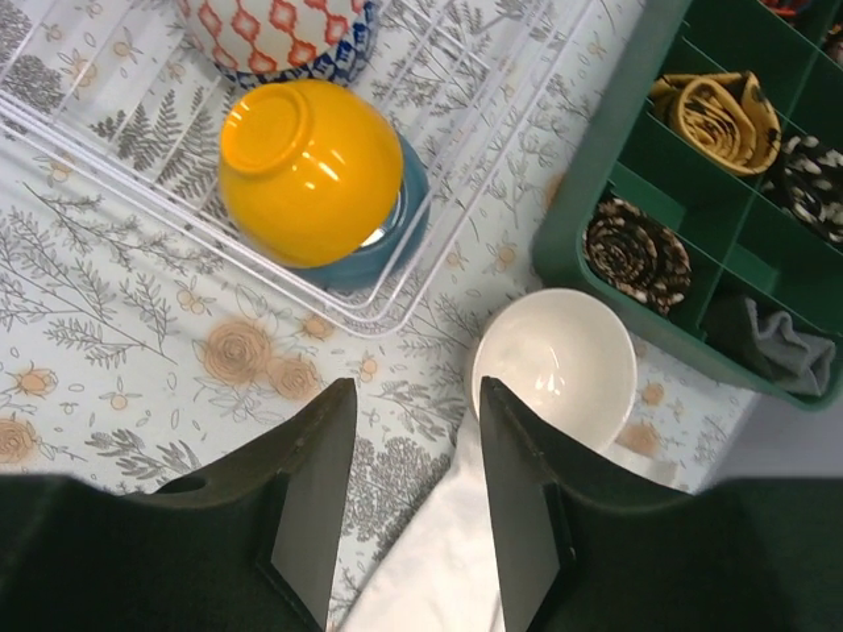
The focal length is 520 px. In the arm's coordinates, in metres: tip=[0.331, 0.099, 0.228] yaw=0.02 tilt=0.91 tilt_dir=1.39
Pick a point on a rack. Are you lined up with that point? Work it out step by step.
Rack: pixel (136, 124)
Spot straight below the gripper: (342, 351)
Offset right in the image: about -0.130 m
Offset up in the image: about 0.144 m
Image right, in the arm's axes = (cos(yaw), sin(yaw)) = (cos(0.02), sin(0.02)) = (1.000, 0.020)
Image up, in the arm's axes = (-sin(yaw), cos(yaw)) = (-0.020, 1.000)
Move = offset right * image right + offset up * image up = -0.130 * (1.000, 0.020) + 0.144 * (-0.020, 1.000) = (-0.133, 0.141) m
Target = tip + move = (0.331, 0.099) + (-0.133, 0.141) = (0.198, 0.240) m
Distance to move = sqrt((-0.133)^2 + 0.141^2) = 0.194 m
Lined up (within 0.02 m)? 0.194 >= 0.02, so no
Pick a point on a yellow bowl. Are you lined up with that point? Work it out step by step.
Yellow bowl: pixel (311, 165)
Spot straight below the gripper: (342, 351)
Offset right in the image: about -0.025 m
Offset up in the image: about 0.099 m
Image right, in the arm's axes = (cos(yaw), sin(yaw)) = (cos(0.02), sin(0.02)) = (1.000, 0.020)
Image up, in the arm's axes = (-sin(yaw), cos(yaw)) = (-0.020, 1.000)
Move = offset right * image right + offset up * image up = -0.025 * (1.000, 0.020) + 0.099 * (-0.020, 1.000) = (-0.027, 0.099) m
Target = tip + move = (0.331, 0.099) + (-0.027, 0.099) = (0.304, 0.198) m
Distance to move = sqrt((-0.027)^2 + 0.099^2) = 0.103 m
Lined up (within 0.02 m)? 0.103 >= 0.02, so no
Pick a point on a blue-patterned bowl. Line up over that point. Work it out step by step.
Blue-patterned bowl: pixel (337, 66)
Spot straight below the gripper: (342, 351)
Offset right in the image: about -0.009 m
Offset up in the image: about 0.173 m
Image right, in the arm's axes = (cos(yaw), sin(yaw)) = (cos(0.02), sin(0.02)) = (1.000, 0.020)
Image up, in the arm's axes = (-sin(yaw), cos(yaw)) = (-0.020, 1.000)
Move = offset right * image right + offset up * image up = -0.009 * (1.000, 0.020) + 0.173 * (-0.020, 1.000) = (-0.012, 0.173) m
Target = tip + move = (0.331, 0.099) + (-0.012, 0.173) = (0.319, 0.272) m
Distance to move = sqrt((-0.012)^2 + 0.173^2) = 0.173 m
Lined up before moving (within 0.02 m)? 0.173 >= 0.02, so no
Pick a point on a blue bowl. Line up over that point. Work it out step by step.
Blue bowl: pixel (356, 270)
Spot straight below the gripper: (342, 351)
Offset right in the image: about 0.003 m
Offset up in the image: about 0.050 m
Image right, in the arm's axes = (cos(yaw), sin(yaw)) = (cos(0.02), sin(0.02)) = (1.000, 0.020)
Image up, in the arm's axes = (-sin(yaw), cos(yaw)) = (-0.020, 1.000)
Move = offset right * image right + offset up * image up = 0.003 * (1.000, 0.020) + 0.050 * (-0.020, 1.000) = (0.002, 0.050) m
Target = tip + move = (0.331, 0.099) + (0.002, 0.050) = (0.333, 0.149) m
Distance to move = sqrt(0.002^2 + 0.050^2) = 0.050 m
Lined up before moving (within 0.02 m)? 0.050 >= 0.02, so no
